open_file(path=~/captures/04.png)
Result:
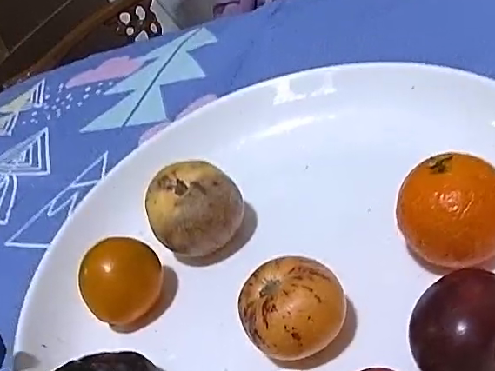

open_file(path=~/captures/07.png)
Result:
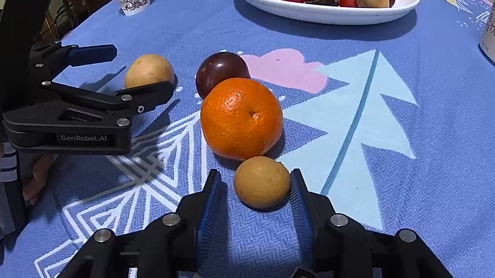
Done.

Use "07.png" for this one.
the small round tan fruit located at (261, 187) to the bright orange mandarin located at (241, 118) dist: 36 mm
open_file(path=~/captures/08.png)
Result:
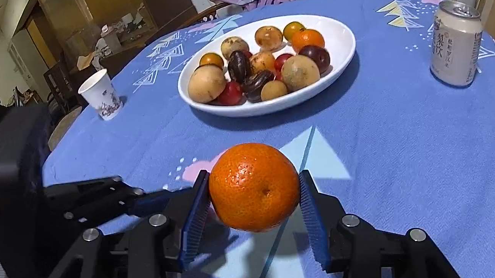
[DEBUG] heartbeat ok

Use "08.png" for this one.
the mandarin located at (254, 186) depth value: 103 mm
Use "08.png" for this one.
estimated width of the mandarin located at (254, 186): 45 mm
